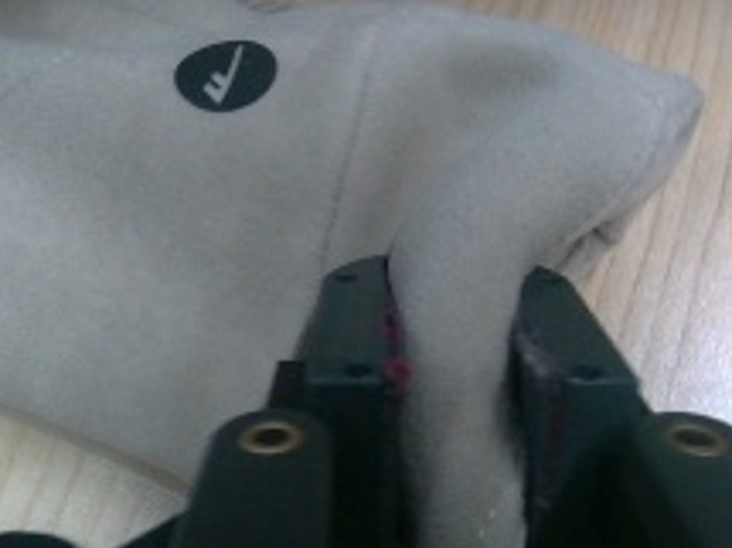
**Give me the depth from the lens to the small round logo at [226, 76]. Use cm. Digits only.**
12

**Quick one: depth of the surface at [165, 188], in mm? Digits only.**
113

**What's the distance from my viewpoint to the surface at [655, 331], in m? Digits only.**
0.11

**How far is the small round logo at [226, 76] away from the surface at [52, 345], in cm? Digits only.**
5

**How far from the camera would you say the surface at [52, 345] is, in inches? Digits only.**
4

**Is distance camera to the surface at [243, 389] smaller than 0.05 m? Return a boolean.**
False

